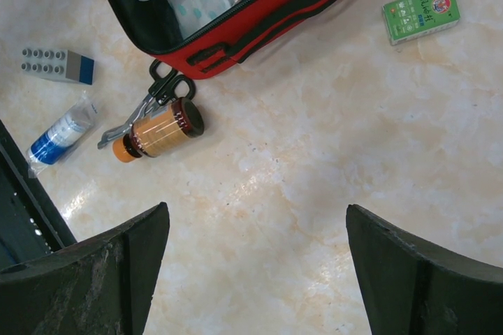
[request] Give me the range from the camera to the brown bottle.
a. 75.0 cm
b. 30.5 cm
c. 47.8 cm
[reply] b
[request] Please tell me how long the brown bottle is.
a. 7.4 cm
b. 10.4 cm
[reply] b
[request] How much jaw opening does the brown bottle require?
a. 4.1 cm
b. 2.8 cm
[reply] a
